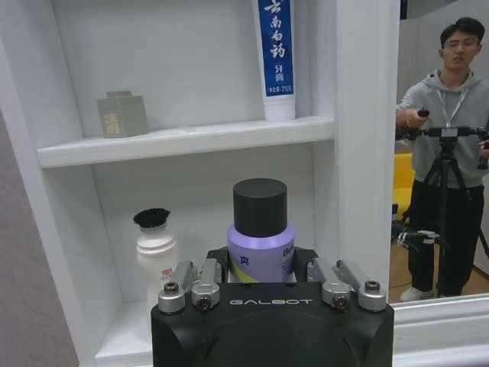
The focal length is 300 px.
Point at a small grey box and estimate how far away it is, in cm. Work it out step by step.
Position in the image: (123, 115)
Opposite edges: (99, 117), (145, 110)
Size in pixels = sqrt((145 - 99)^2 + (117 - 110)^2) = 47 px
Real size ≈ 4.3 cm
Depth = focal length * real size / size in pixels = 300 * 4.3 / 47 = 27.4 cm
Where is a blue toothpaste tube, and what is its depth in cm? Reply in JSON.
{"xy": [275, 56], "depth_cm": 28.6}
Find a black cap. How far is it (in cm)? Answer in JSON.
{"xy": [260, 208], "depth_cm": 17.0}
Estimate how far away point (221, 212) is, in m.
0.372
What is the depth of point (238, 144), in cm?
26.5
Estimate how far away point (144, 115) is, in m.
0.308
